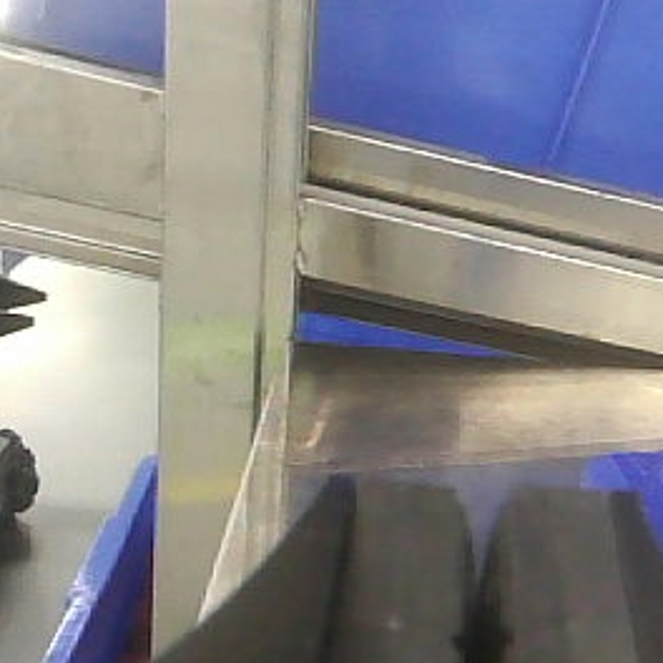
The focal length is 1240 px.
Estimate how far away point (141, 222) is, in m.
0.632
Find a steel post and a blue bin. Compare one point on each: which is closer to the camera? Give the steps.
Steel post: at (229, 106), depth ≈ 56.4 cm
Blue bin: at (91, 609), depth ≈ 86.0 cm
Comparison: 56.4 < 86.0
Closer to the camera: steel post
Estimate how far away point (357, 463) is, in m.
0.482
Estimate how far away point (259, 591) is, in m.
0.093
